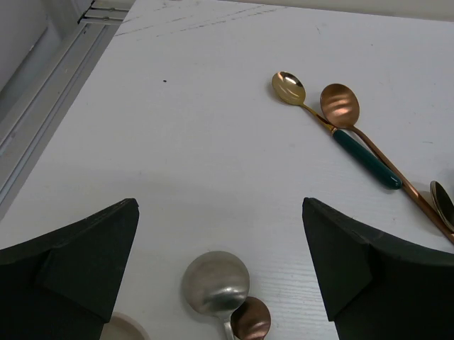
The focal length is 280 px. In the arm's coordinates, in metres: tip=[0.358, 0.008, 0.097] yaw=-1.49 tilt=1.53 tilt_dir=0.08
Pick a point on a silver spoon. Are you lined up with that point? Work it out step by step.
Silver spoon: pixel (216, 276)
Where the gripper would land, going straight down: (217, 256)
Offset right in the picture: about 0.000 m
Offset up in the picture: about -0.017 m
Picture right, in the arm's axes = (cos(yaw), sin(yaw)) = (cos(-1.49), sin(-1.49)) = (0.081, -0.997)
Picture up, in the arm's axes = (-sin(yaw), cos(yaw)) = (0.997, 0.081)
Move = offset right * picture right + offset up * picture up = 0.000 * (0.081, -0.997) + (-0.017) * (0.997, 0.081) = (-0.017, -0.001) m
New position = tip + move = (0.358, 0.008) + (-0.017, -0.001) = (0.341, 0.007) m
Length of the move = sqrt((-0.017)^2 + (-0.001)^2) = 0.017 m
Lined up (within 0.02 m)? 0.017 < 0.02, so yes
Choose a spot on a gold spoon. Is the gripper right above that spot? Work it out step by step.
Gold spoon: pixel (287, 86)
Where the gripper would land, going straight down: (217, 256)
Offset right in the picture: about 0.074 m
Offset up in the picture: about 0.190 m
Picture right, in the arm's axes = (cos(yaw), sin(yaw)) = (cos(-1.49), sin(-1.49)) = (0.081, -0.997)
Picture up, in the arm's axes = (-sin(yaw), cos(yaw)) = (0.997, 0.081)
Move = offset right * picture right + offset up * picture up = 0.074 * (0.081, -0.997) + 0.190 * (0.997, 0.081) = (0.195, -0.058) m
New position = tip + move = (0.358, 0.008) + (0.195, -0.058) = (0.553, -0.050) m
Length of the move = sqrt(0.195^2 + (-0.058)^2) = 0.203 m
Lined up (within 0.02 m)? 0.203 >= 0.02, so no
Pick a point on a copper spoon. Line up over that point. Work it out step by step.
Copper spoon: pixel (251, 320)
Where the gripper would land, going straight down: (217, 256)
Offset right in the picture: about 0.025 m
Offset up in the picture: about -0.044 m
Picture right, in the arm's axes = (cos(yaw), sin(yaw)) = (cos(-1.49), sin(-1.49)) = (0.081, -0.997)
Picture up, in the arm's axes = (-sin(yaw), cos(yaw)) = (0.997, 0.081)
Move = offset right * picture right + offset up * picture up = 0.025 * (0.081, -0.997) + (-0.044) * (0.997, 0.081) = (-0.042, -0.028) m
New position = tip + move = (0.358, 0.008) + (-0.042, -0.028) = (0.316, -0.020) m
Length of the move = sqrt((-0.042)^2 + (-0.028)^2) = 0.050 m
Lined up already (within 0.02 m)? 0.050 >= 0.02, so no
